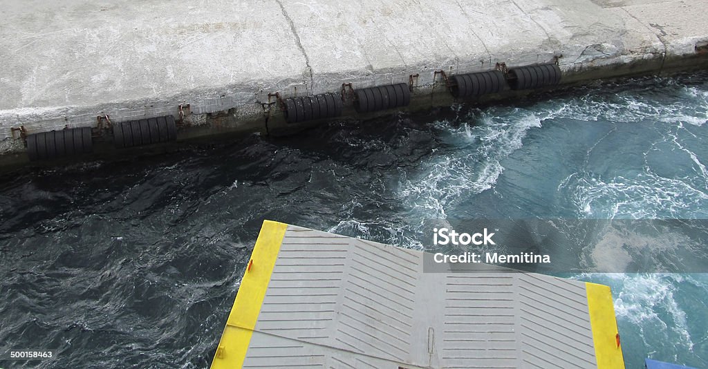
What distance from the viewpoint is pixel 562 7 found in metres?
32.2

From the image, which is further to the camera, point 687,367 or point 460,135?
point 460,135

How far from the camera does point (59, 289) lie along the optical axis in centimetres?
2014

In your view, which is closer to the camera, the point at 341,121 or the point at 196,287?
the point at 196,287

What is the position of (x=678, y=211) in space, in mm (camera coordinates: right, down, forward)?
(13037, 1069, 24141)

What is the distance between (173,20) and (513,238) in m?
18.7

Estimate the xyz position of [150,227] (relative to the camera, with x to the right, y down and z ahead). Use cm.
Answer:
(-759, 161, 2239)

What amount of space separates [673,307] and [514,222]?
241 inches

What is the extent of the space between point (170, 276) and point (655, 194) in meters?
19.4

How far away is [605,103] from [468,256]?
44.0ft

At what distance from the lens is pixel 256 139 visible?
26.5 meters

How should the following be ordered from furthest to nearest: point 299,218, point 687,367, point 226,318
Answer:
point 299,218 > point 226,318 > point 687,367

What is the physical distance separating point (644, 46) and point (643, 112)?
4.06 m

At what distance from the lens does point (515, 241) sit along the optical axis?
74.1ft

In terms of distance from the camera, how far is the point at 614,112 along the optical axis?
2905cm

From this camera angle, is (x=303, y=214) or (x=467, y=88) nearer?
(x=303, y=214)

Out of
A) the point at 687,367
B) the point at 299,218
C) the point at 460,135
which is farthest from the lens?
the point at 460,135

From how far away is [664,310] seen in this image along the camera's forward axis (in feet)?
66.5

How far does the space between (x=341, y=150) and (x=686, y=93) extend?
59.7ft

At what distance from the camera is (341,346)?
14.0 m

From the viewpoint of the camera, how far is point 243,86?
25781mm

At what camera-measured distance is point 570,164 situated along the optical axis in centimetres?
2612

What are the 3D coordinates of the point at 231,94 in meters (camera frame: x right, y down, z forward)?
(-5.22, -3.84, 25.58)
